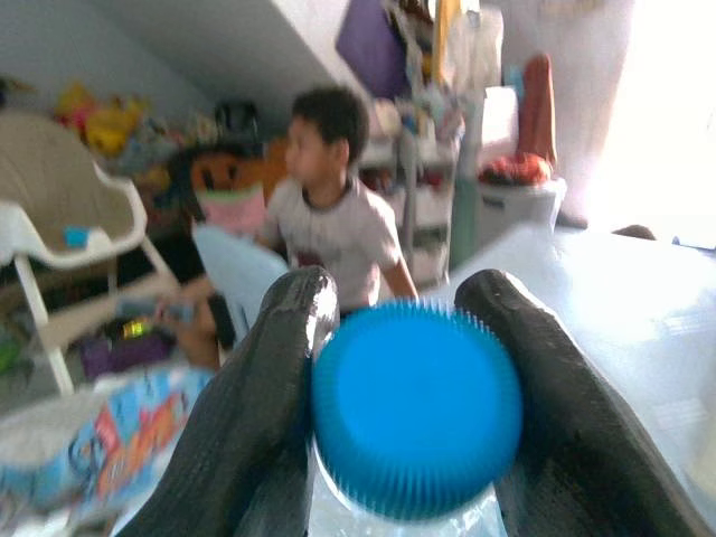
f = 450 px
- Which is nearer to the camera, would you say: the spot at (436, 411) or the spot at (620, 350)?
- The spot at (436, 411)
- Is it the spot at (99, 239) or the spot at (126, 411) that's farther from the camera?
- The spot at (99, 239)
- Who is nearer to the camera, the spot at (681, 337) or the spot at (359, 408)?
- The spot at (359, 408)
- From the camera, how far is the spot at (687, 399)? (in cm)
- 35.9 cm
- How far is the spot at (687, 399) from the spot at (99, 239)? (in cm)
- 139.0 cm
